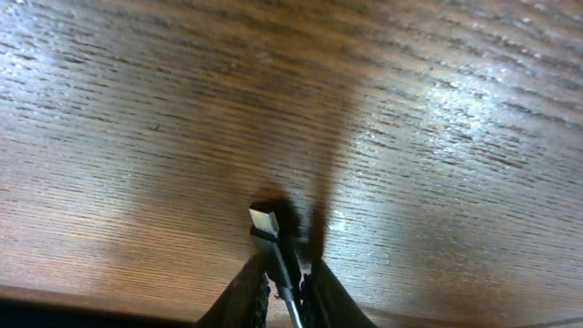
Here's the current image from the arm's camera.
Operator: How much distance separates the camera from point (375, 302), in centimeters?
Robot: 11.5 cm
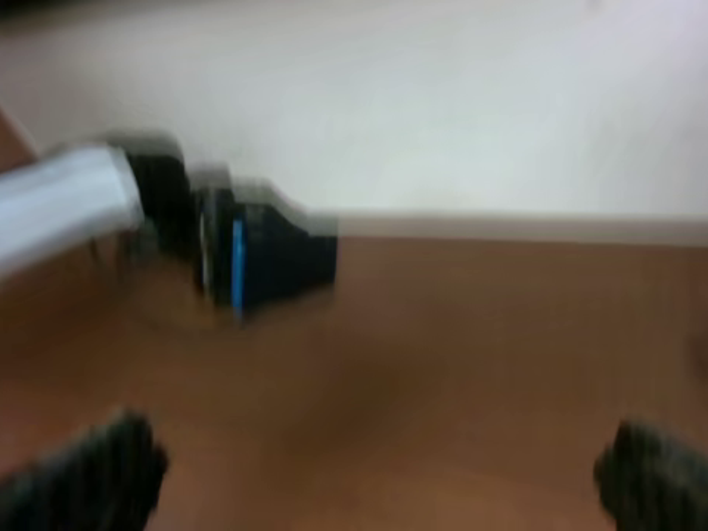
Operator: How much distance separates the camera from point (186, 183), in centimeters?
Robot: 50.2 cm
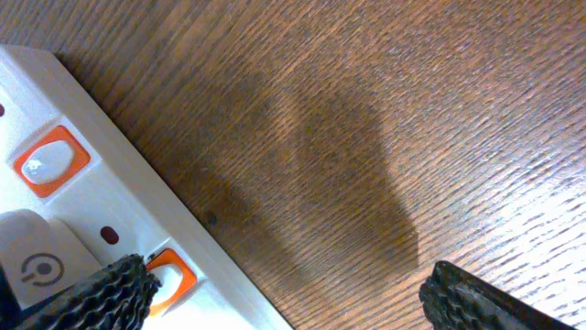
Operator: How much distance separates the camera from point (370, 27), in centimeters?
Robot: 9.2 cm
